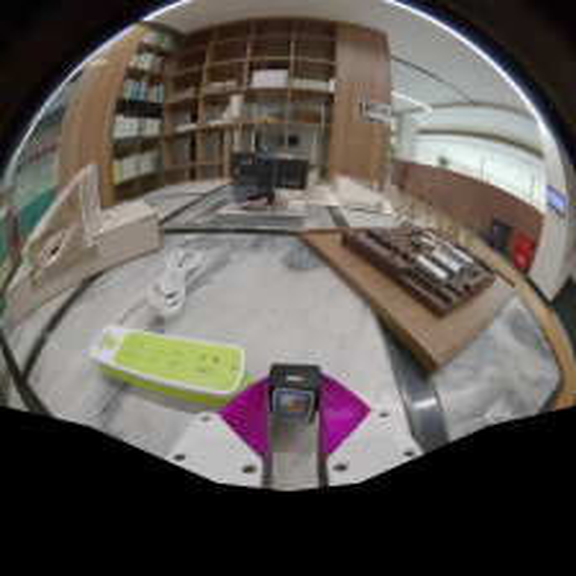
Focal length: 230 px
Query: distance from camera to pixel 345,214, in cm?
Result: About 78.9cm
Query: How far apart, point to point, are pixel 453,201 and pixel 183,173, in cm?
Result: About 612.4cm
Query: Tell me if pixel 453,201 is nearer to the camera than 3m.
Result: Nope
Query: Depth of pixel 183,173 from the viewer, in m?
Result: About 2.880m
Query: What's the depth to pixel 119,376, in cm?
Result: About 18.2cm
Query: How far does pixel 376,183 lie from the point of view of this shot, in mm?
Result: About 1225mm
